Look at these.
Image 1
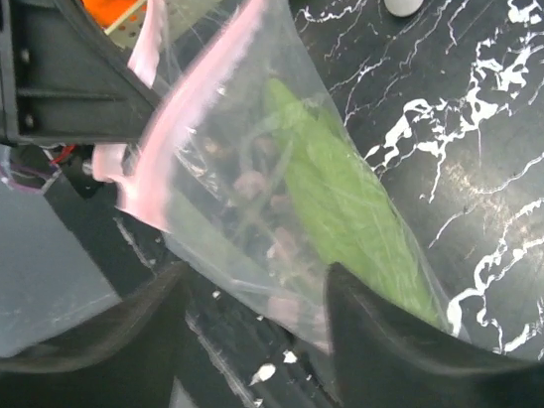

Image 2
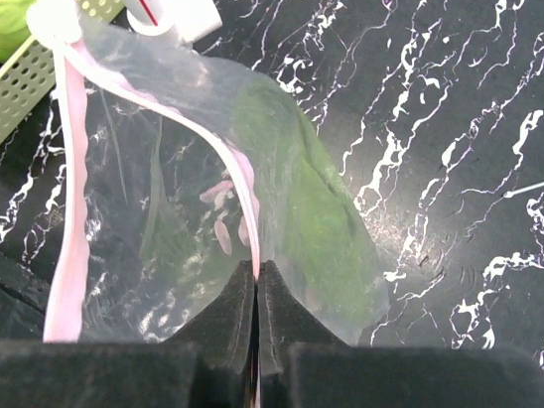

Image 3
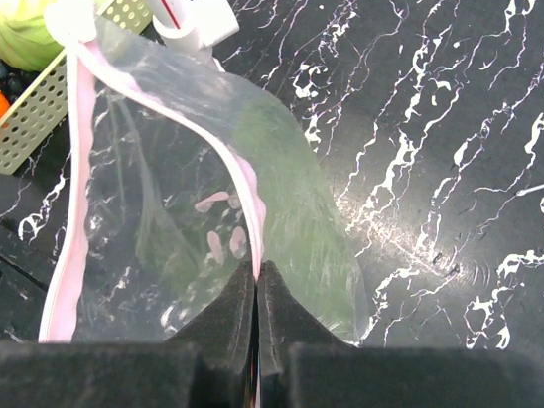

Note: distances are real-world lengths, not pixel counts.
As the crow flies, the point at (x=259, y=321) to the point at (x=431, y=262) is 16 in.
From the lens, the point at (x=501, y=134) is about 18 in away.
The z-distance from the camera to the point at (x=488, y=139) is 18 in.
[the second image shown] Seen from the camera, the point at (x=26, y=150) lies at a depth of 18 in.
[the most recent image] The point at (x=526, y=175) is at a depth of 18 in.
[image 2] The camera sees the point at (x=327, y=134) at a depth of 18 in.
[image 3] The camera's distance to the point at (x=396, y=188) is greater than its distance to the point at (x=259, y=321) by 15 in.
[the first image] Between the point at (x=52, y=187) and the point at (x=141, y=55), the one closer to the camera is the point at (x=141, y=55).
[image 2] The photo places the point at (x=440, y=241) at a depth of 18 in.
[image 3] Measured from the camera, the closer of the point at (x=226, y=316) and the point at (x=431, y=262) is the point at (x=226, y=316).
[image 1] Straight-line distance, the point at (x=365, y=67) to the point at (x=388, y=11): 2 in.
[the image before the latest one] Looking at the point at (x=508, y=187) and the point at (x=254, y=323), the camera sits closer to the point at (x=254, y=323).
